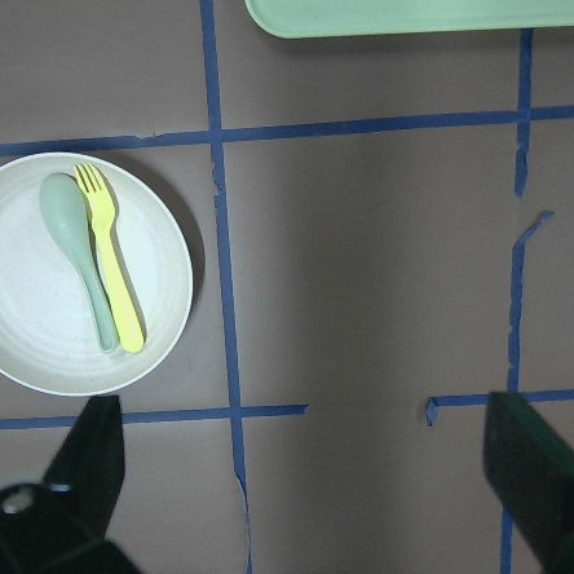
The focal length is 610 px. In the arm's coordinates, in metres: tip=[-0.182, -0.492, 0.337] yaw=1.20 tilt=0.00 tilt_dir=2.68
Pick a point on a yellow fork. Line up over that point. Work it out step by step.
Yellow fork: at (113, 265)
Spot straight below the gripper: (282, 225)
Gap right in the image ≈ -0.138 m
Gap up in the image ≈ -0.029 m
Image right, in the arm's axes = (cos(yaw), sin(yaw)) = (cos(1.20), sin(1.20)) = (0.362, 0.932)
Image up, in the arm's axes = (-sin(yaw), cos(yaw)) = (-0.932, 0.362)
Move = gap right · image right + gap up · image up = -0.138 · (0.362, 0.932) + (-0.029) · (-0.932, 0.362) = (-0.023, -0.139) m
New position = tip + move = (-0.182, -0.492) + (-0.023, -0.139) = (-0.205, -0.631) m
Length of the move = √((-0.023)² + (-0.139)²) = 0.141 m
Already lined up (within 0.02 m)? 0.141 ≥ 0.02, so no
